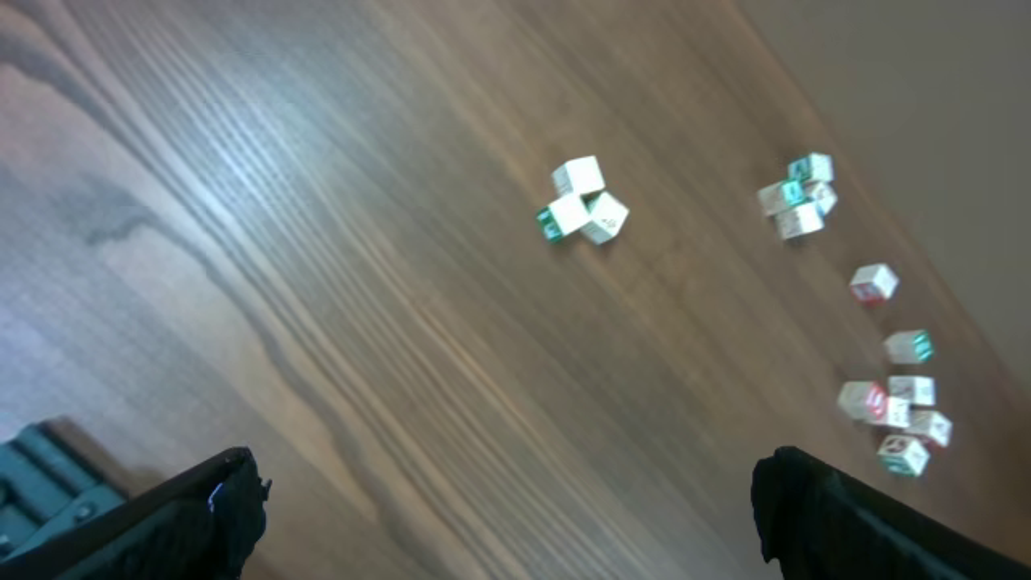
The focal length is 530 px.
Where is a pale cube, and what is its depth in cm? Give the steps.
Position in the image: (577, 178)
Opposite edges: (555, 183), (600, 171)
Size in the image = sqrt((600 - 555)^2 + (183 - 171)^2) = 47 px
Physical size: about 4.0 cm
Depth = focal length * physical size / size in the image = 530 * 4.0 / 47 = 45.1 cm
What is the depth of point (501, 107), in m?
0.46
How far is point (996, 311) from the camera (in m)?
0.65
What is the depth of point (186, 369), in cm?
34.5
